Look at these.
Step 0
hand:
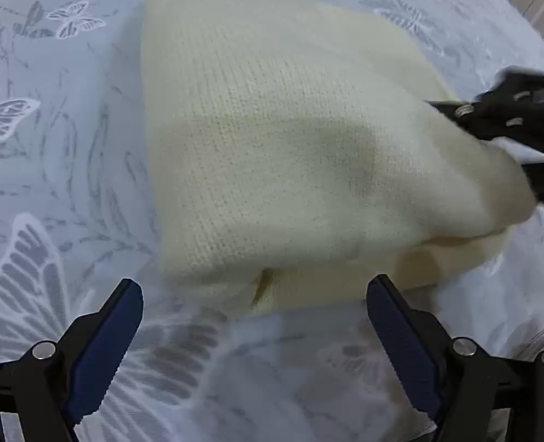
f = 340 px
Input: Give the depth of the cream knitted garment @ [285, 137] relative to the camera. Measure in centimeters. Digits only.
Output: 12.8
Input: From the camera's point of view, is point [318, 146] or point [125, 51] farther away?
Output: point [125, 51]
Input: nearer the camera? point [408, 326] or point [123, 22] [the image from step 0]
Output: point [408, 326]
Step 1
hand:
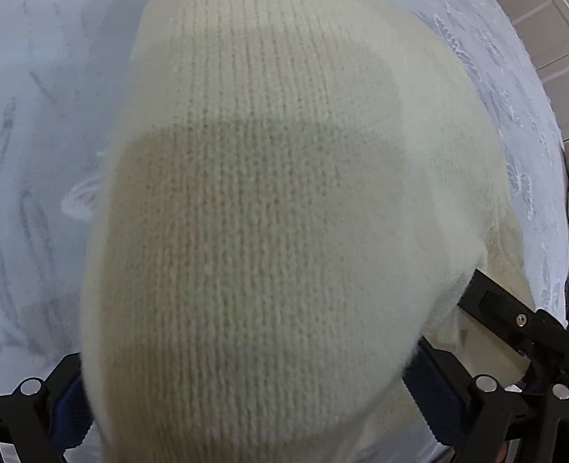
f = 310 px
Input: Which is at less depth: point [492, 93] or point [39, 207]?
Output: point [39, 207]
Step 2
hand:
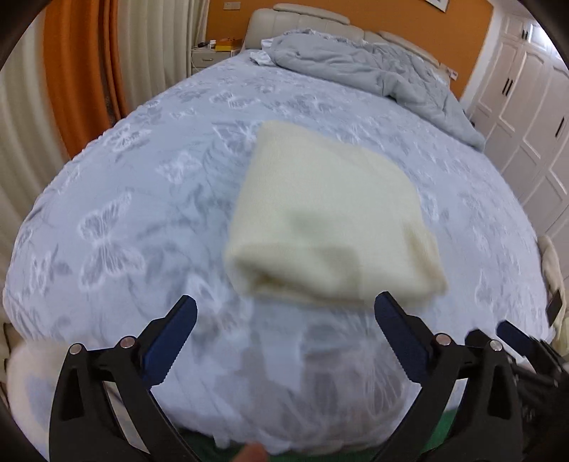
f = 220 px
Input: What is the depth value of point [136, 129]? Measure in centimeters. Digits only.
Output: 35.4
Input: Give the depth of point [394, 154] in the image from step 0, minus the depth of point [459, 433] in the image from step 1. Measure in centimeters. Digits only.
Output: 7.2
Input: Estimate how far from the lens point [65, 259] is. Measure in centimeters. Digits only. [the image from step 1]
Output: 10.6
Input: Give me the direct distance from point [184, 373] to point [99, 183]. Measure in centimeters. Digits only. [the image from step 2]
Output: 30.9
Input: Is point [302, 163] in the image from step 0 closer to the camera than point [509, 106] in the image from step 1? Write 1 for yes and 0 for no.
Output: 1
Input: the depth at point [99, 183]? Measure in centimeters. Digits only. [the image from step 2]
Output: 25.2
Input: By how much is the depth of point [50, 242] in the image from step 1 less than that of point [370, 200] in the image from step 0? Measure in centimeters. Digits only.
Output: 3.4
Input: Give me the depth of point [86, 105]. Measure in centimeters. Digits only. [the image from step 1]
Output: 11.8
